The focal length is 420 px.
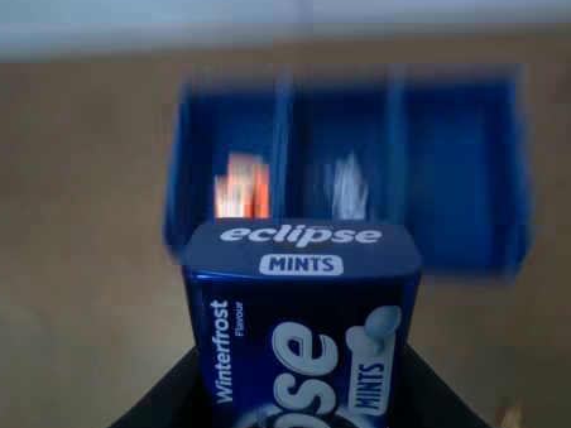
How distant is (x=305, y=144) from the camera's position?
40.7 cm

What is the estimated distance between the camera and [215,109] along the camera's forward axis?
0.411 metres

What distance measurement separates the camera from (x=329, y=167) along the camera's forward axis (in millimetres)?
405

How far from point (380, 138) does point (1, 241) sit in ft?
1.355

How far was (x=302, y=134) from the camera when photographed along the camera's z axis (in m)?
0.405

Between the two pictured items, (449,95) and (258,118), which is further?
(258,118)

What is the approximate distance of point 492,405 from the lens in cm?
33.2

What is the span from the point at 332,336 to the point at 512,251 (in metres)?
0.315

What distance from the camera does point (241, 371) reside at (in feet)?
0.210

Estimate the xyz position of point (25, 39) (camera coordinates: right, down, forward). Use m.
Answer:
(-0.316, -0.213, 0.523)

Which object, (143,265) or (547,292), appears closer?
(547,292)

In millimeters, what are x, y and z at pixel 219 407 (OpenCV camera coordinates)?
(-11, 31, 68)

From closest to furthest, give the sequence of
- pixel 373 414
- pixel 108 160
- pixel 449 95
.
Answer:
pixel 373 414, pixel 449 95, pixel 108 160

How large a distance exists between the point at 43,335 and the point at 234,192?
0.789 ft

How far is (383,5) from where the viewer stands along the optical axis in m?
0.429

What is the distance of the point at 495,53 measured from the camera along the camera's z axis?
0.407 meters

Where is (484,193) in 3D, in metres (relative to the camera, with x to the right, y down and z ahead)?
(0.185, -0.019, 0.372)

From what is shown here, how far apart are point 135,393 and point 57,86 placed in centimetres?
35.6

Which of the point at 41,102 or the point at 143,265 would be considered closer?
the point at 143,265

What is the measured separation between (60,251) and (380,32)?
409 mm

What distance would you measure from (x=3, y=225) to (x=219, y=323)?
0.497 m

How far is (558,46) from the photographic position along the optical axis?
0.396 meters

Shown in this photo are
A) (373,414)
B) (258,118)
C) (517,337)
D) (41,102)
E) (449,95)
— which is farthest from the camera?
(41,102)
